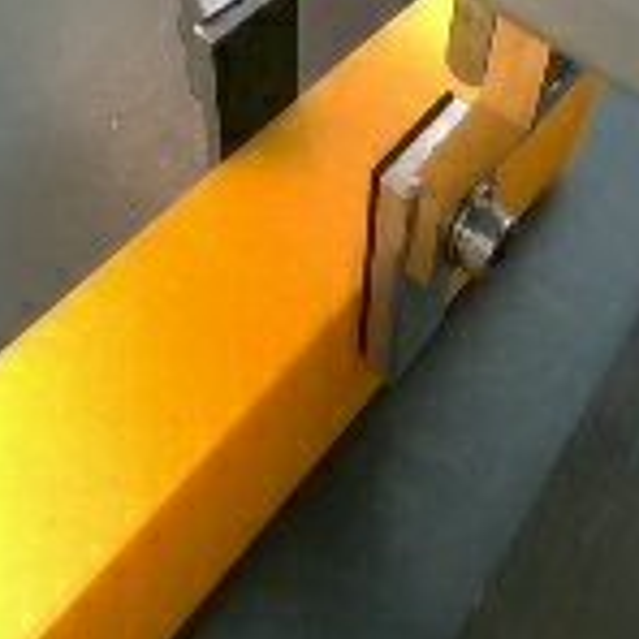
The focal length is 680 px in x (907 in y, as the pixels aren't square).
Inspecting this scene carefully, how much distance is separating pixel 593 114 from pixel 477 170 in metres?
0.143

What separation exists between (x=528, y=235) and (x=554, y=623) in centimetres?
10.1

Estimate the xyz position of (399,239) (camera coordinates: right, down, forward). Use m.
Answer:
(0.013, -0.009, 0.109)

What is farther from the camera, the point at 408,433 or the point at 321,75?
the point at 321,75

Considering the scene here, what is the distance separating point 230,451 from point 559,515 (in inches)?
2.87

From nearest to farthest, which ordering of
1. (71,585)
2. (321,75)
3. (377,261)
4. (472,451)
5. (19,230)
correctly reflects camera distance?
(71,585)
(377,261)
(472,451)
(19,230)
(321,75)

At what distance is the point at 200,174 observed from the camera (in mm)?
200

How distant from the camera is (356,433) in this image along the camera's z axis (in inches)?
6.38

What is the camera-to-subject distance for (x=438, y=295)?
0.126 meters

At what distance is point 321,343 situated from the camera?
0.119 meters

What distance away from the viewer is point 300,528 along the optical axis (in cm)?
14.9

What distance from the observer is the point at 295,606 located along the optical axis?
5.52 inches

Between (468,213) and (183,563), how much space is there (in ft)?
0.209

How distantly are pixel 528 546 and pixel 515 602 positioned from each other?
0.040 feet

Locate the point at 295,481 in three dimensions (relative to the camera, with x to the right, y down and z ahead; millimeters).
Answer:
(-5, 25, 139)

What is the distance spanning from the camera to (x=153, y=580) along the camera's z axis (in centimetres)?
10.6

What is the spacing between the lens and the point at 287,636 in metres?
0.137

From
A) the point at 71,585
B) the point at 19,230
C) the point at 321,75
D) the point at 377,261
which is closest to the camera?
the point at 71,585

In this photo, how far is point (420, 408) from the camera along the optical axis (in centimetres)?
16.8

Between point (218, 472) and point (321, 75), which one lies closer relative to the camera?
point (218, 472)

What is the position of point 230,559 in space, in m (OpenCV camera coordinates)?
(-0.017, 0.035, 0.129)

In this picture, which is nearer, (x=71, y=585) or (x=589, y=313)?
(x=71, y=585)
